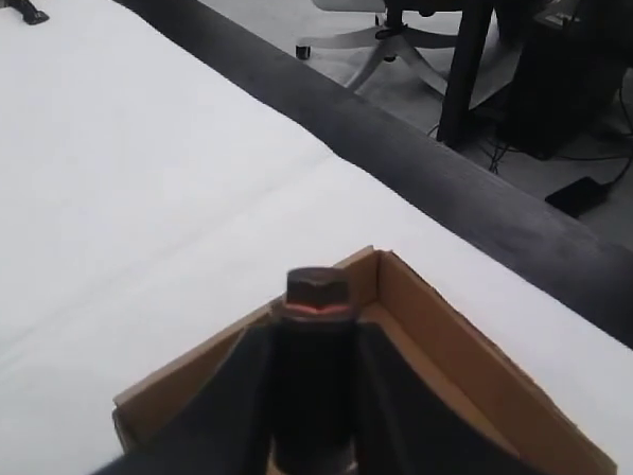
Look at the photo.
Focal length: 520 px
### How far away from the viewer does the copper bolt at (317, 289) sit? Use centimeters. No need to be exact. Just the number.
11

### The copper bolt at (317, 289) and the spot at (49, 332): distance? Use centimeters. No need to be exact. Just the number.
25

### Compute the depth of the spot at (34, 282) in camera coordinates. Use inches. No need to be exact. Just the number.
13

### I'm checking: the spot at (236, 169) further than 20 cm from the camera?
Yep.

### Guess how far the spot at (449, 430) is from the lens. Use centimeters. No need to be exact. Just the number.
8

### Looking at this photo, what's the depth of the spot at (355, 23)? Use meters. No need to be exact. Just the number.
2.11

